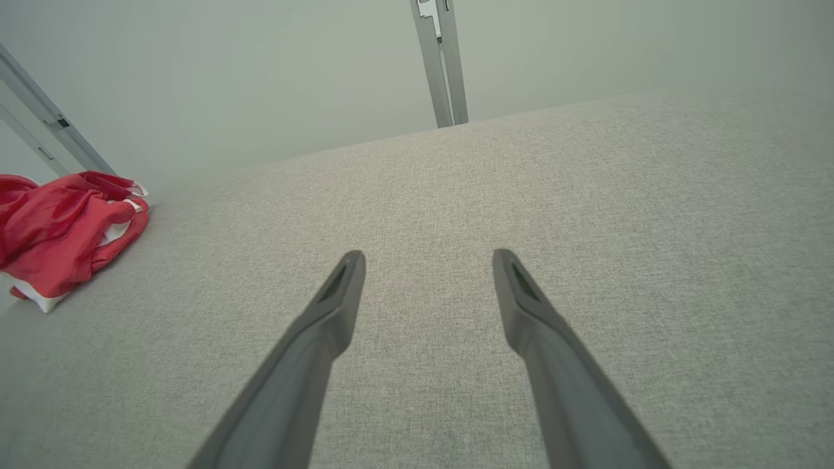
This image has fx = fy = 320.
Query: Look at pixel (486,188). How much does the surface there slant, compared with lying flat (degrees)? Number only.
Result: 0
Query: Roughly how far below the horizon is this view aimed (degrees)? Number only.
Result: 43
